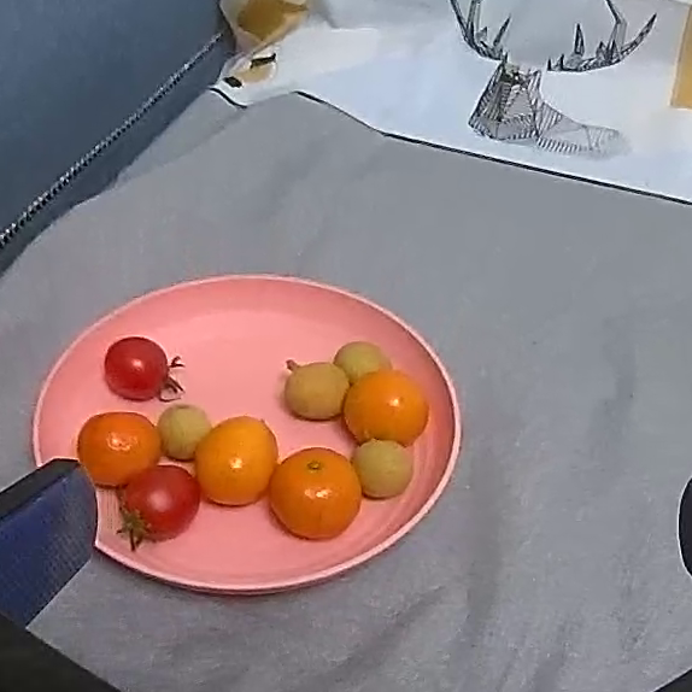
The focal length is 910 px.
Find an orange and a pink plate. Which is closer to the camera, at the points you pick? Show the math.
Orange: at (314, 488), depth ≈ 36.7 cm
Pink plate: at (233, 330), depth ≈ 47.2 cm
Compare the depths: 36.7 < 47.2
Closer to the camera: orange
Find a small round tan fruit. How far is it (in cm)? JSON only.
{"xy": [381, 462], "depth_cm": 39.0}
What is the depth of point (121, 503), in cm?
36.8
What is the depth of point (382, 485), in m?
0.39
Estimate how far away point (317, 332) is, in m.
0.47
